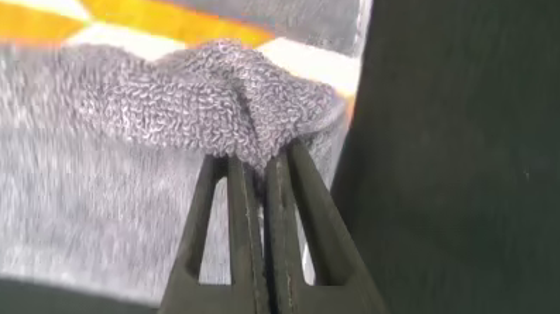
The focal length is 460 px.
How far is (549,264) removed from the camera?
0.221m

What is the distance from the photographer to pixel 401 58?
0.674 ft

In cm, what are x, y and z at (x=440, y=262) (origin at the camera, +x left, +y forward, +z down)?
(-7.1, 21.7, 4.8)

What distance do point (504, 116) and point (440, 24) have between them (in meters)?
0.048

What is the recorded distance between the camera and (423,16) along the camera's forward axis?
20.4 cm

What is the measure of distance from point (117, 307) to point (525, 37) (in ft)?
0.712

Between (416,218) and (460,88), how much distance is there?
60 millimetres

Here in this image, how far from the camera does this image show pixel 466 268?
21.8 cm

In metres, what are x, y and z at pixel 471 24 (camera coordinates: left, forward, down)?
(-0.080, 0.207, -0.056)

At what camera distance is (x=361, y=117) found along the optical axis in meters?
0.206

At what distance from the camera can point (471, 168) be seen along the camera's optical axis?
0.699ft

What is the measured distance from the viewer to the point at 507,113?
8.34 inches

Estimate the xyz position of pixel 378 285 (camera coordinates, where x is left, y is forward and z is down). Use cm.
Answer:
(-4.4, 21.5, 5.8)

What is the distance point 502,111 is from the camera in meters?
0.212

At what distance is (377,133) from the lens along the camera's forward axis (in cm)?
20.7

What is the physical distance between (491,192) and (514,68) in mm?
54

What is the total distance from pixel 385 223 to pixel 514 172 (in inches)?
2.33

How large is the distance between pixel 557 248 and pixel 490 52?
3.63 inches
